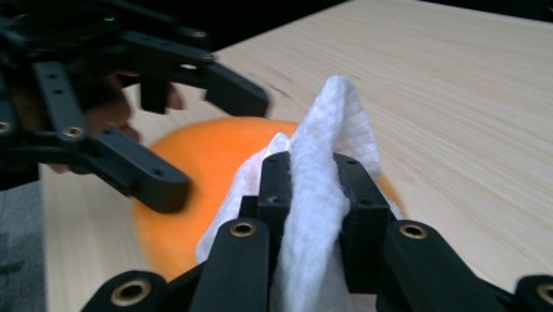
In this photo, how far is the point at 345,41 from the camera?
45.3 cm

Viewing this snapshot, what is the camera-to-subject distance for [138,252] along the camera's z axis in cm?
23.0

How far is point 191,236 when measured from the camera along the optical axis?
103 mm

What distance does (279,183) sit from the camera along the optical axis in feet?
0.28

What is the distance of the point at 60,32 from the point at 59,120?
0.06m

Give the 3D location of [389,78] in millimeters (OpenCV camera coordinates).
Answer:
(127, -88, 358)

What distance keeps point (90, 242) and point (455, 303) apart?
26.4 centimetres

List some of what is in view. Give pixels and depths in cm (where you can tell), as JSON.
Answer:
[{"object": "wipe", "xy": [326, 141], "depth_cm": 10.1}, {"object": "fruit", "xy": [187, 170]}]

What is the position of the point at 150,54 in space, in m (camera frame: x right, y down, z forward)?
(-0.067, -0.054, 0.168)

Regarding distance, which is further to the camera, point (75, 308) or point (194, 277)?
point (75, 308)

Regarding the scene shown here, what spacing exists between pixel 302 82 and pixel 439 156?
0.599 ft

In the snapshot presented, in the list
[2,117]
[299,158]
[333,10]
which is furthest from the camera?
[333,10]

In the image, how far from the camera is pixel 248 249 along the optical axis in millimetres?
63

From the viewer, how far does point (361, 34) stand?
46.5 cm

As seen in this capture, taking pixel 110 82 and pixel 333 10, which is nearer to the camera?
pixel 110 82

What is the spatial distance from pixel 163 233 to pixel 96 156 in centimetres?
4.1

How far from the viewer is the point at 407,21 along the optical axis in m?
0.48

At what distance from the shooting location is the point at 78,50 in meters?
0.15
